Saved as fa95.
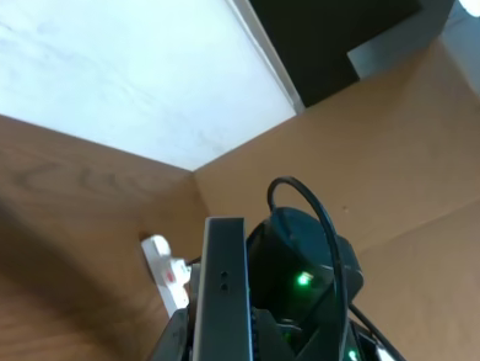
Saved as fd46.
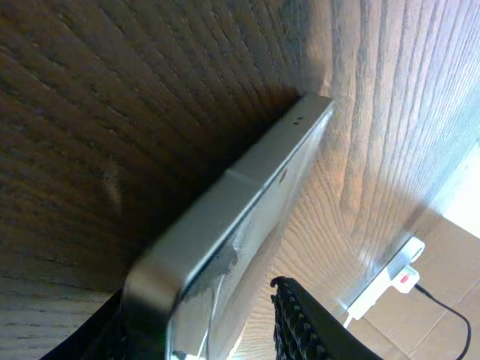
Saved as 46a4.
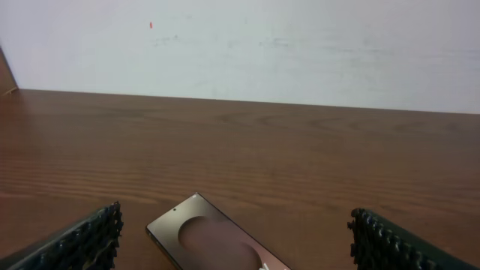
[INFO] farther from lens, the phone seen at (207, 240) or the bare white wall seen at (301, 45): bare white wall
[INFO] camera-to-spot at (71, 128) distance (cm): 45.6
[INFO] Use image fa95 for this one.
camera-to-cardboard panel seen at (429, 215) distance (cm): 97.1
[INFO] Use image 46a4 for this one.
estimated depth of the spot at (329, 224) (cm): 30.4
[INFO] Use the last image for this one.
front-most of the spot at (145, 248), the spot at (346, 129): spot at (145, 248)
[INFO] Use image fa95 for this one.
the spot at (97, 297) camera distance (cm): 58.0
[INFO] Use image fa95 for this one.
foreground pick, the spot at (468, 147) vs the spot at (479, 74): spot at (468, 147)
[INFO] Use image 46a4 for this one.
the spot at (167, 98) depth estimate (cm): 60.7
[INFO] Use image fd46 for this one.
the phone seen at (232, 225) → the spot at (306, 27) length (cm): 5.2
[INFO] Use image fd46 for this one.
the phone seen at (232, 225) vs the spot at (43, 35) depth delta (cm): 2.6
